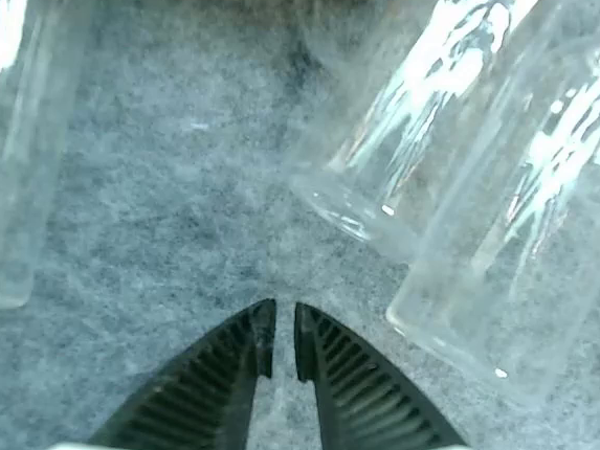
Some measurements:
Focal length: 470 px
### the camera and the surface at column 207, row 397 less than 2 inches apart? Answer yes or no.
no

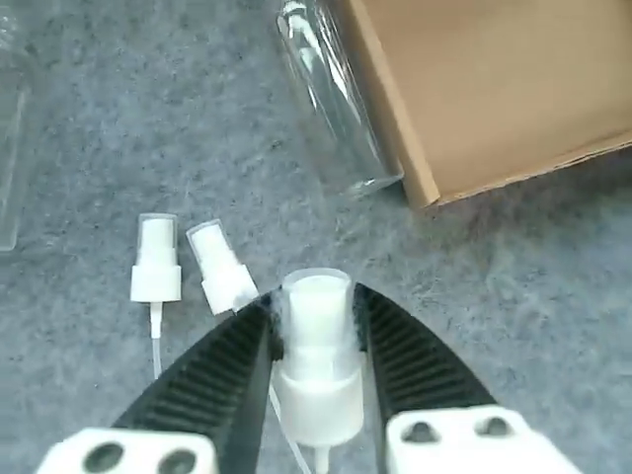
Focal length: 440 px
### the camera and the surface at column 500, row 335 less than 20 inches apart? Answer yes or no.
yes

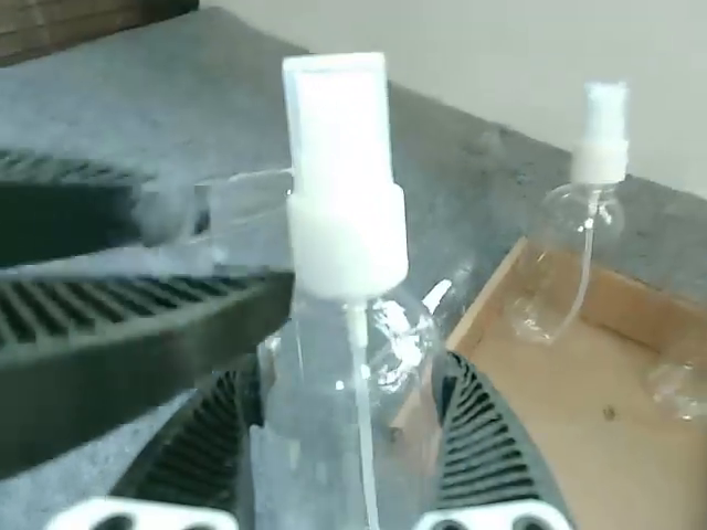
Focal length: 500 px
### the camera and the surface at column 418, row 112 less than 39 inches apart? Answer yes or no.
yes

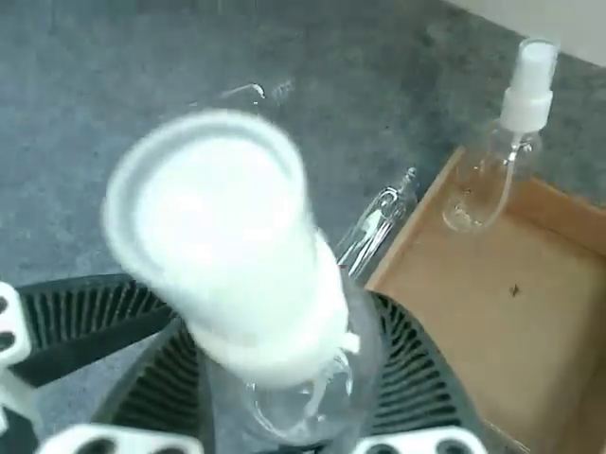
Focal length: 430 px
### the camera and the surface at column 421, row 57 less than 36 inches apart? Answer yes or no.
yes

